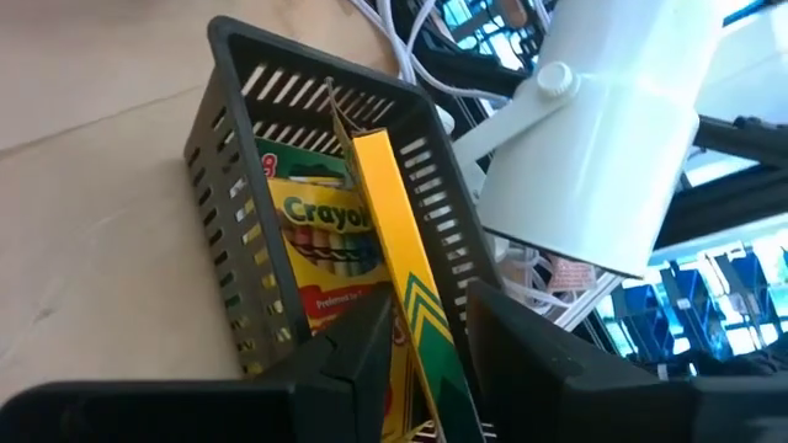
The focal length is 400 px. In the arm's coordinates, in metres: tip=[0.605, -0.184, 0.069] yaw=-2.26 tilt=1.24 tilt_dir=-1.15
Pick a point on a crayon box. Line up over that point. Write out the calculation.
Crayon box: at (333, 245)
Going straight down, the gripper lands at: (275, 349)
Offset right in the picture ≈ -0.005 m (measured in the arm's xy plane; from this camera angle, the point appears right of the landing spot)
Offset up in the picture ≈ 0.031 m
Picture right, in the arm's axes = (cos(yaw), sin(yaw)) = (cos(-2.26), sin(-2.26)) = (-0.636, -0.772)
Picture up, in the arm's axes = (-sin(yaw), cos(yaw)) = (0.772, -0.636)
Move = offset right * picture right + offset up * picture up = -0.005 * (-0.636, -0.772) + 0.031 * (0.772, -0.636) = (0.027, -0.016) m
New position = tip + move = (0.605, -0.184) + (0.027, -0.016) = (0.632, -0.200) m
Length of the move = sqrt(0.027^2 + (-0.016)^2) = 0.031 m
Lined up before the move (within 0.02 m)? 0.031 >= 0.02, so no
